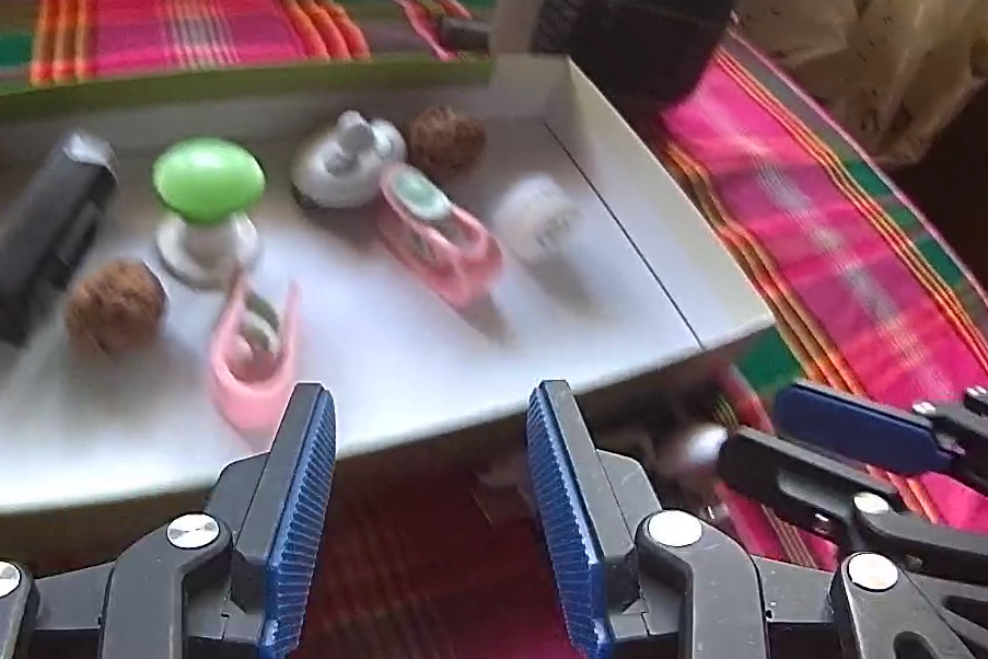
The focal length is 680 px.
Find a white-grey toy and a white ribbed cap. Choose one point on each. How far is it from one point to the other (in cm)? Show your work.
White-grey toy: at (346, 155), depth ≈ 22.9 cm
White ribbed cap: at (537, 219), depth ≈ 22.7 cm
Offset across the image ≈ 6.9 cm
Depth offset = 22.9 - 22.7 = 0.2 cm
Straight-line distance = √(offset across the image² + depth offset²) = √(6.9² + 0.2²) = 6.9 cm
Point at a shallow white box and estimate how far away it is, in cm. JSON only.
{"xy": [661, 252], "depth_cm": 25.0}
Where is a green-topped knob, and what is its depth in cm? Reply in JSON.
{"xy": [209, 186], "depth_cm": 19.0}
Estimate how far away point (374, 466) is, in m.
0.150
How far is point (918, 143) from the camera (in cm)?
70.7
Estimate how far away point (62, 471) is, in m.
0.149
